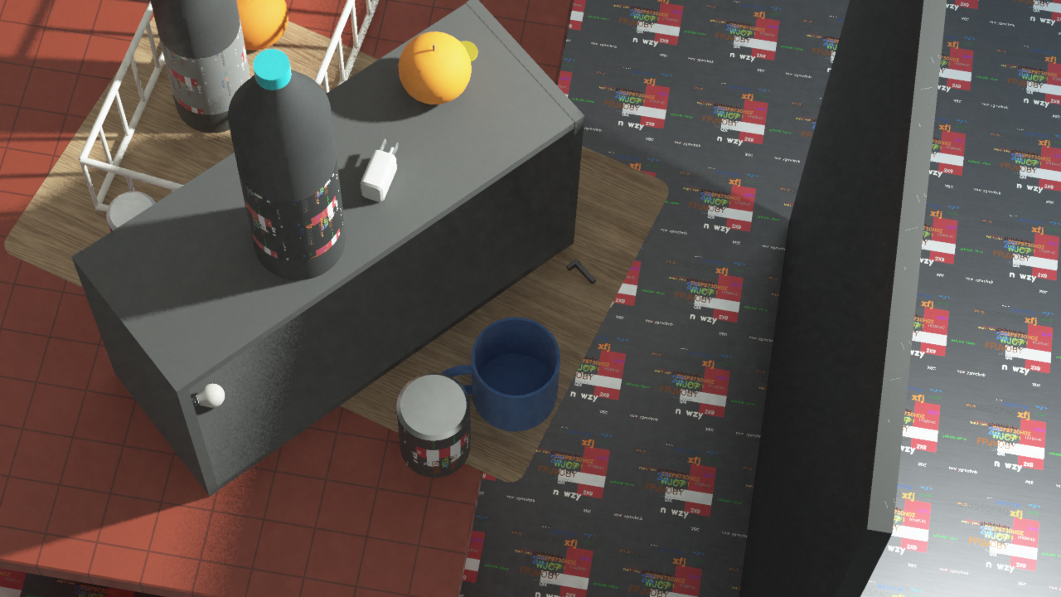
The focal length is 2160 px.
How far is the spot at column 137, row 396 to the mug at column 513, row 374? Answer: It's about 0.39m.
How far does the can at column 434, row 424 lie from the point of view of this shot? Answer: Maybe 2.15m.
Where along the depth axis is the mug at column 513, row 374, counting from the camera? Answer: I'd say 2.30m.
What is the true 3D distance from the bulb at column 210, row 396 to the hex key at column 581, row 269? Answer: It's about 0.42m.
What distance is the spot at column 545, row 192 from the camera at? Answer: Depth: 2.32m.
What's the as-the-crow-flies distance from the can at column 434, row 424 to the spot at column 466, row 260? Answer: Close to 0.25m.
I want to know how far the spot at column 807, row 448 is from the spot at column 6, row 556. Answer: Just about 0.86m.
